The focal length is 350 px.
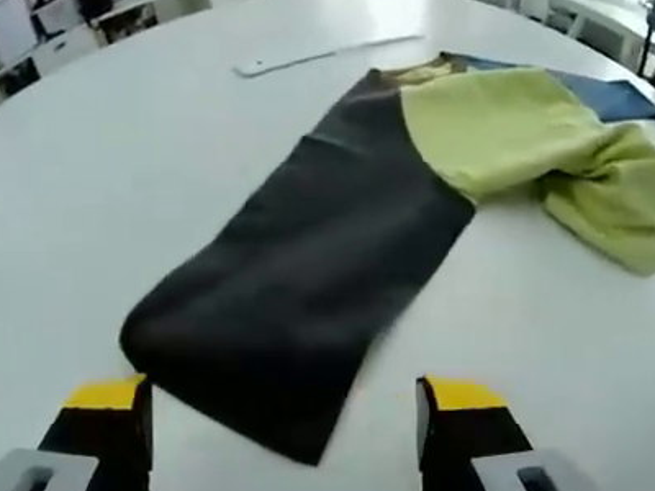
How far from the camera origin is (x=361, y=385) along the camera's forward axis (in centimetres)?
15.7

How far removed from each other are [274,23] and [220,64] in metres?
0.208

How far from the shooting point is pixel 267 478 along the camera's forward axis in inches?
5.21

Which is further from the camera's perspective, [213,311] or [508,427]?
[213,311]

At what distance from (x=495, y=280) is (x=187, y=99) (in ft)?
1.219

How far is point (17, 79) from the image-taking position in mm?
1444

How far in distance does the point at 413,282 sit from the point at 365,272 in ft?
0.090

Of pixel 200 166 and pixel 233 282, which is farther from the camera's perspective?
pixel 200 166

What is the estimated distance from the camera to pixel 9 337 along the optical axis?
16.7 centimetres

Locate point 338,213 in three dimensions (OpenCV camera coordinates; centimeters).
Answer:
(0.7, -2.0, 21.8)

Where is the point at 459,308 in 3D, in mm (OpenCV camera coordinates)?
(73, 34, 179)

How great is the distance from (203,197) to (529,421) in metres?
0.254

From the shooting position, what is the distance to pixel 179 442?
143 millimetres

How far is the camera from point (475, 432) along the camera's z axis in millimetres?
77

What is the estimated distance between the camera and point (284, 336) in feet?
0.541

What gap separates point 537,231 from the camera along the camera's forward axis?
209 mm

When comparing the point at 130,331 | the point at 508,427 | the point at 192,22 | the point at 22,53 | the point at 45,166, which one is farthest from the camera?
the point at 22,53

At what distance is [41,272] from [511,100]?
464 mm

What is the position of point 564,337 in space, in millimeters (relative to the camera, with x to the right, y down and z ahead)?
(139, 53, 162)

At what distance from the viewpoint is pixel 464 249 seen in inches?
8.03

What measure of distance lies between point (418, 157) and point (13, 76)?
8.848 feet

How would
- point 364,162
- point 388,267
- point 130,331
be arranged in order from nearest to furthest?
point 130,331 → point 388,267 → point 364,162

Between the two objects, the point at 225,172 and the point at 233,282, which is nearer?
the point at 233,282
